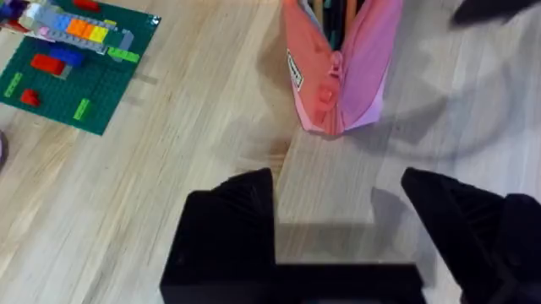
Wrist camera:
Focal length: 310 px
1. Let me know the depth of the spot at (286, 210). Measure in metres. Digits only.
0.296
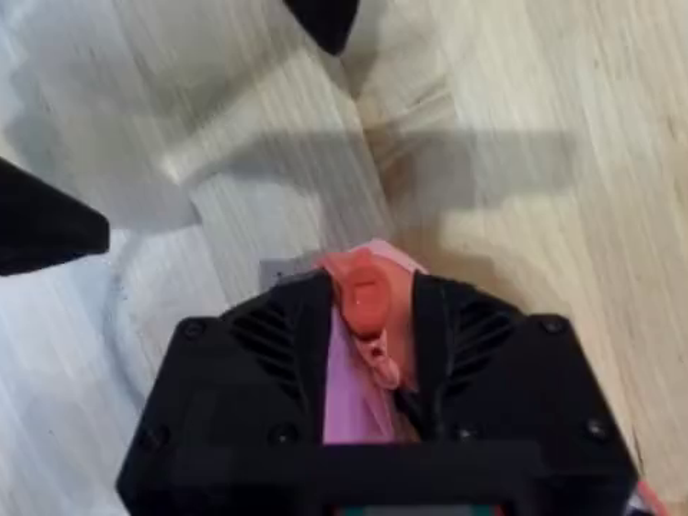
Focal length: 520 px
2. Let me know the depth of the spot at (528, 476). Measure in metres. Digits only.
0.100
